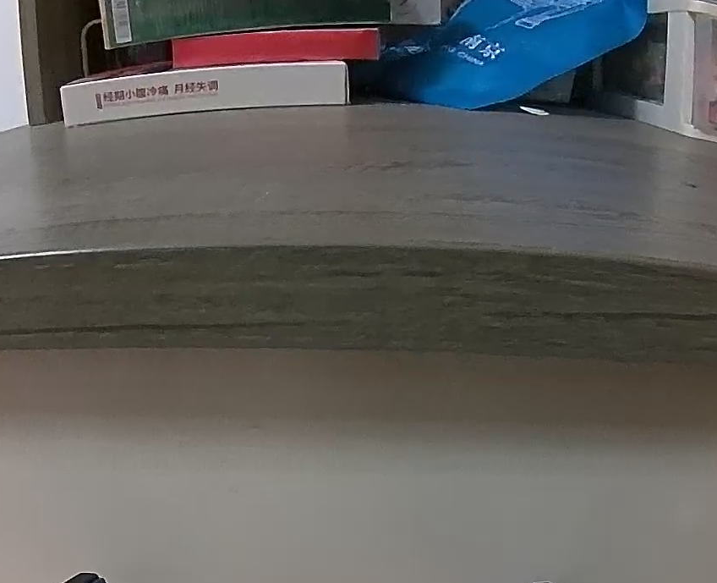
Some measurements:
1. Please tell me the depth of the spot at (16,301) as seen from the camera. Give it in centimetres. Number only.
9.4
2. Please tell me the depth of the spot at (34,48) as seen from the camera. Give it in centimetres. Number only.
38.5
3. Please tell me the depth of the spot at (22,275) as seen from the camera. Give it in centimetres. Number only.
9.3
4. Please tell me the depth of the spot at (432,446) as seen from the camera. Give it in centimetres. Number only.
11.8
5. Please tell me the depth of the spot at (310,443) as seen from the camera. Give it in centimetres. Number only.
11.8
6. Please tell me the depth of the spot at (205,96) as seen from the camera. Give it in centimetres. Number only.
33.9
